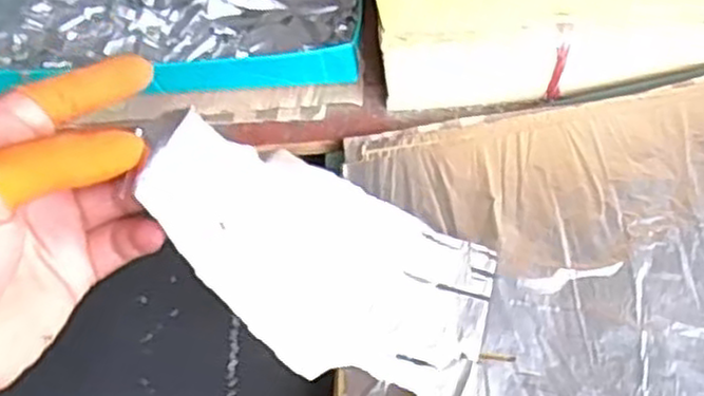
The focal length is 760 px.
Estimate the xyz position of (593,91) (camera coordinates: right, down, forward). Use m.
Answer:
(0.157, -0.070, 0.473)

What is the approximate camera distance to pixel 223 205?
316mm

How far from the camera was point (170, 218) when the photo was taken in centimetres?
29.9

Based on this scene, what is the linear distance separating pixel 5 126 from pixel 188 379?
18.5 cm

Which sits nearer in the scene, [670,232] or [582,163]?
[670,232]

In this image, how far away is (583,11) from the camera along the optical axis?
1.470ft

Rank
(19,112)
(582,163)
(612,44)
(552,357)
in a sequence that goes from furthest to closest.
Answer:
(612,44) → (582,163) → (552,357) → (19,112)

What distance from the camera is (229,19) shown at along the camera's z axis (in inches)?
21.25

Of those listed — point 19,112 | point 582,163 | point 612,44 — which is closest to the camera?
point 19,112

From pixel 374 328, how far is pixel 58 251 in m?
0.132

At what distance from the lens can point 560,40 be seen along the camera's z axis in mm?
459

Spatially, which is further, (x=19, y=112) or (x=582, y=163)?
(x=582, y=163)

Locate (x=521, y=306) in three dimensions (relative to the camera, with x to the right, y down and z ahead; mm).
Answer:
(85, 54, 365)

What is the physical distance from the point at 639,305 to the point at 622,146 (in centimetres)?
10.3

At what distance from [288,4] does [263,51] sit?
0.043 metres

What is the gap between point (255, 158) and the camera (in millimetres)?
333

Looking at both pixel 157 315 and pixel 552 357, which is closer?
pixel 552 357

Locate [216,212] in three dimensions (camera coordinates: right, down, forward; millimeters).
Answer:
(-51, 6, 313)

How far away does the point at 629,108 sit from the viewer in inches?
16.74

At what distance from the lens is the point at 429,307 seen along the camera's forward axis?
14.23 inches

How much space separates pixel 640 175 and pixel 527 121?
7.9cm

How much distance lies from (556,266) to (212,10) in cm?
30.1

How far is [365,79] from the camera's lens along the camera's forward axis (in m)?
0.516
